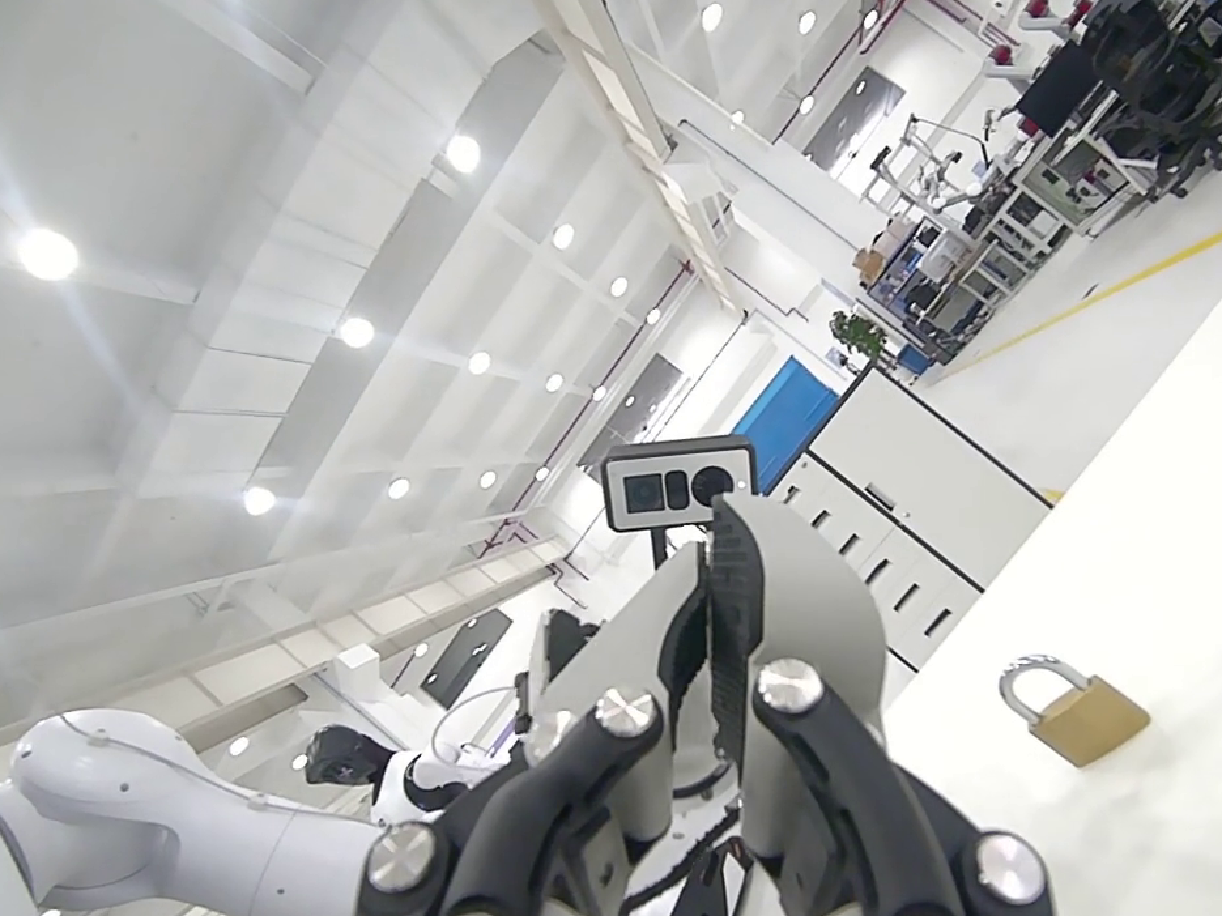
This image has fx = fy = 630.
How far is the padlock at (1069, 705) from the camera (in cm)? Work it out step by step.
True span ≈ 3.8 cm
Edge pixels: (1044, 741), (1090, 677)
Span in pixels = √((1090 - 1044)² + (741 - 677)²) = 79 px
Distance from the camera = focal length · true span / span in pixels = 630 · 3.8 / 79 = 30.3 cm
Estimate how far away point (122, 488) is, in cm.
298.2
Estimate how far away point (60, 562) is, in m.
2.936
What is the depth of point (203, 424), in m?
3.124
